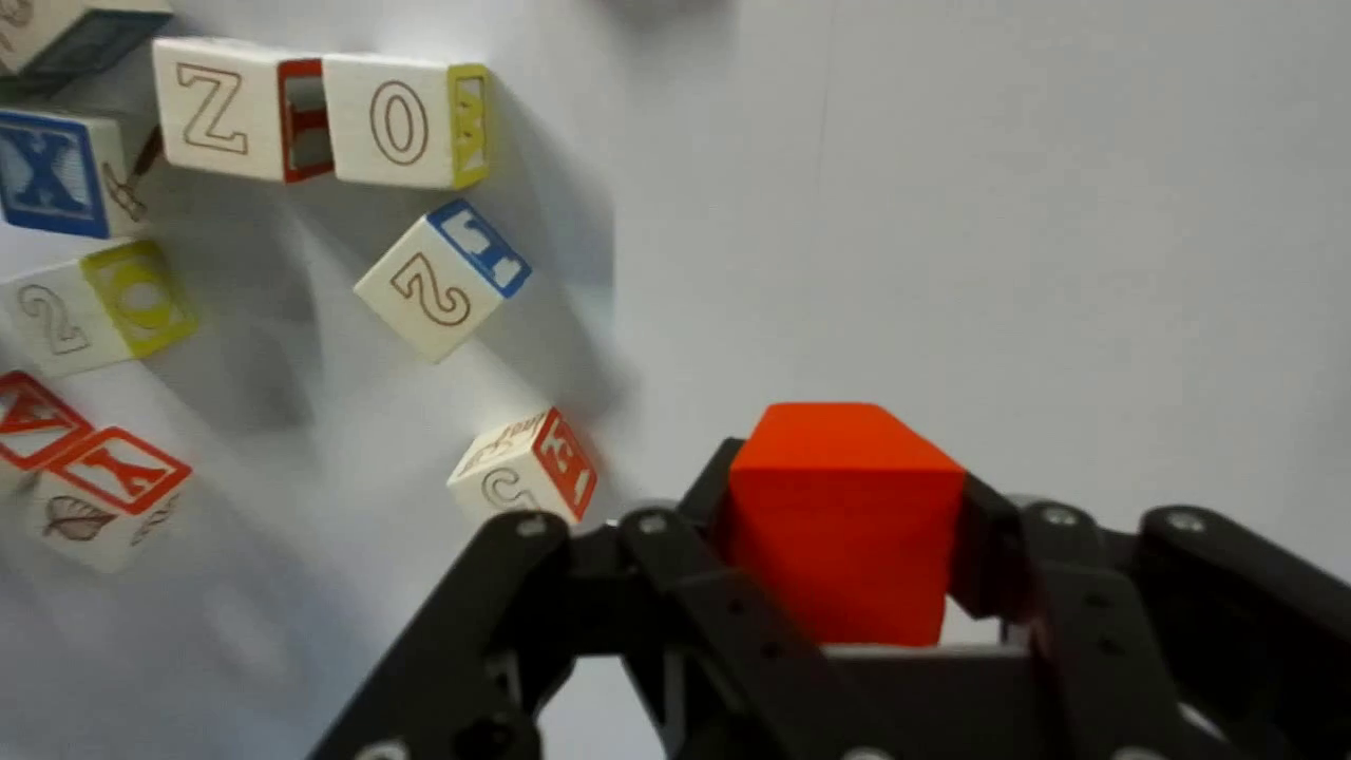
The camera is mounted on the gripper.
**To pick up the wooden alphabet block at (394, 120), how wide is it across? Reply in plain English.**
Approximately 4.0 cm.

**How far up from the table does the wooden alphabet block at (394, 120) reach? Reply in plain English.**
I'd say 3.2 cm.

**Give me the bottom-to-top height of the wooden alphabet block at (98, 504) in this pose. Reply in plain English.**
It stands 3.5 cm high.

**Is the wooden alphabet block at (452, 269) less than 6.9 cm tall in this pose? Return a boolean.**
true

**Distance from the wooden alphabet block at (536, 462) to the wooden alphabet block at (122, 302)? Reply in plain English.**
Estimated: 12.9 cm.

